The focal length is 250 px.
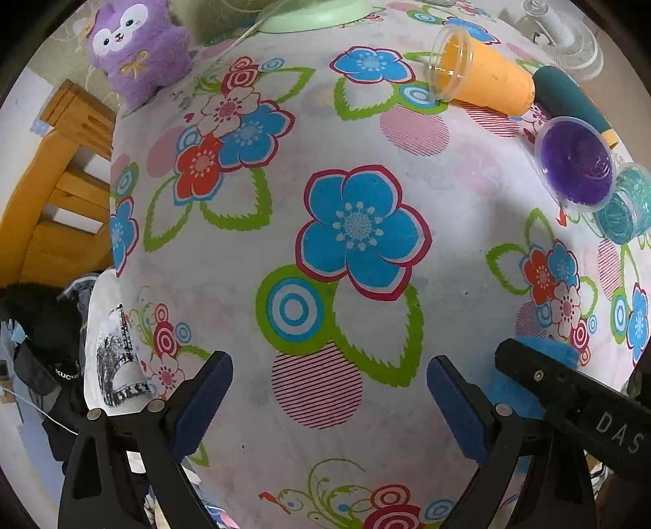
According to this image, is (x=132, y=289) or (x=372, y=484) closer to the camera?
(x=372, y=484)

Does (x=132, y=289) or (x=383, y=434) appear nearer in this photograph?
(x=383, y=434)

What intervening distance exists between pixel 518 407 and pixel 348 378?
13.3 centimetres

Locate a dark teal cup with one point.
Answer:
(570, 97)

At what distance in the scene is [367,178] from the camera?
0.524 feet

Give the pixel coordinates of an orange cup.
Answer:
(483, 81)

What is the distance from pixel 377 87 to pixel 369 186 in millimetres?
108

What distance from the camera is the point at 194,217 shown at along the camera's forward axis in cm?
17.6

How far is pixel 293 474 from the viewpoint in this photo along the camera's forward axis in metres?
0.144

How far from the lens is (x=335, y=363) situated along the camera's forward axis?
151 mm

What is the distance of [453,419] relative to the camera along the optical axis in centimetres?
8.1

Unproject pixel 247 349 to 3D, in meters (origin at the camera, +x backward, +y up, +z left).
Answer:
(-0.159, -0.044, 0.054)

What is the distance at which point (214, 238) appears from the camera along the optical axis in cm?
17.1

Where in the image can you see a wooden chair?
[53, 183]

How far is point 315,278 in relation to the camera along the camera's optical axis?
15.7cm

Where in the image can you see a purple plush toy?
[138, 44]

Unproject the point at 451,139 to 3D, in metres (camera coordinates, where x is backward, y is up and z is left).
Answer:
(-0.154, 0.112, -0.096)

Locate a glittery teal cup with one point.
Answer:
[627, 203]

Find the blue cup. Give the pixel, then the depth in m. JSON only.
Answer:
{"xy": [508, 390], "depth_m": 0.130}

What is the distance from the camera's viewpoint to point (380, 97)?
6.52 inches

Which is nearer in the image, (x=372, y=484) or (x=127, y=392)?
(x=372, y=484)

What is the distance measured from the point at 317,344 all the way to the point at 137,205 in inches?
8.82

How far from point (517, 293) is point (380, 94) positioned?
192 millimetres
